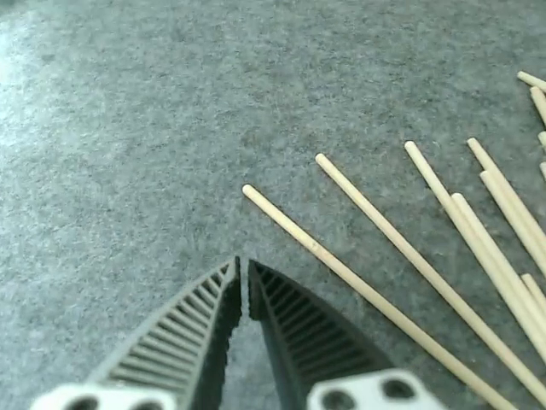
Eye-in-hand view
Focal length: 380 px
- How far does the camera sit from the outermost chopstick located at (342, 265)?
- 0.184 metres
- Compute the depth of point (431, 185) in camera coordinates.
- 0.204 metres
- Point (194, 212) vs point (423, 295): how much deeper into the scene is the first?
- 0.028 metres
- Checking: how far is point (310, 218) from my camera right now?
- 0.201 metres
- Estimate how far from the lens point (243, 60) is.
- 0.262 metres
